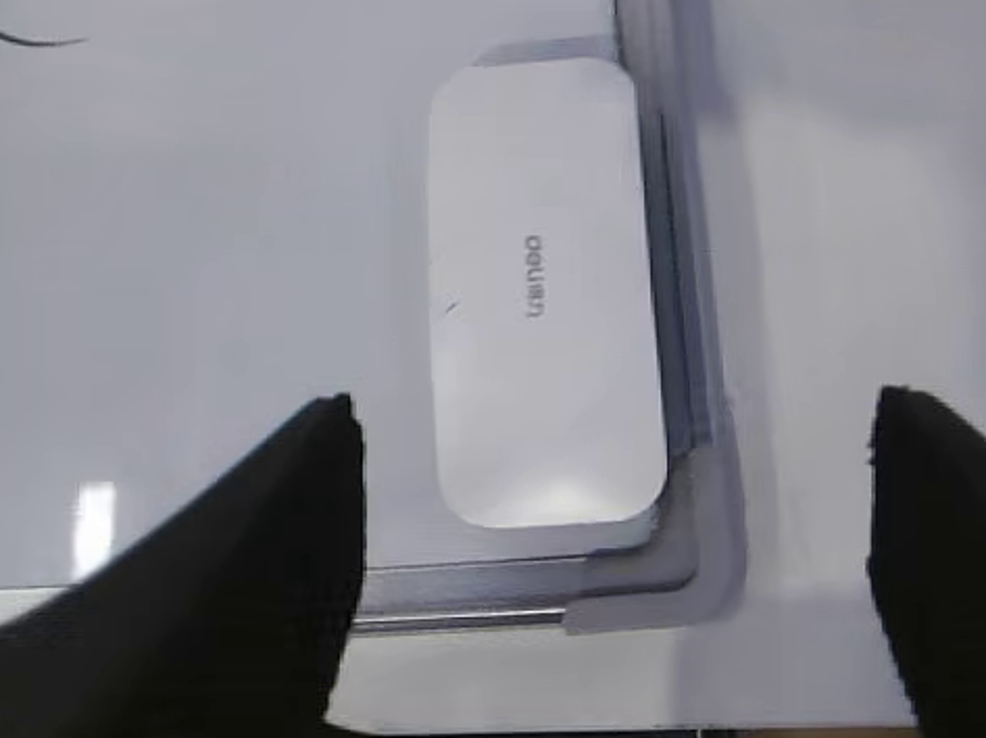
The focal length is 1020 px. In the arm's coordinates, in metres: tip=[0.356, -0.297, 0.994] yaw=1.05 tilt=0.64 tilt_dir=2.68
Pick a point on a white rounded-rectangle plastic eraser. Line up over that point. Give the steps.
White rounded-rectangle plastic eraser: pixel (545, 292)
Going straight down, the gripper lands at: (629, 460)
Error right in the picture ~ -0.022 m
Error up in the picture ~ 0.044 m
Picture right, in the arm's axes = (cos(yaw), sin(yaw)) = (cos(1.05), sin(1.05)) = (0.498, 0.867)
Picture up, in the arm's axes = (-sin(yaw), cos(yaw)) = (-0.867, 0.498)
Move = error right * picture right + error up * picture up = -0.022 * (0.498, 0.867) + 0.044 * (-0.867, 0.498) = (-0.049, 0.003) m
Target = tip + move = (0.356, -0.297) + (-0.049, 0.003) = (0.307, -0.294) m
Length of the move = sqrt((-0.049)**2 + 0.003**2) = 0.049 m
Lined up before the move (within 0.02 m)? 0.049 >= 0.02, so no
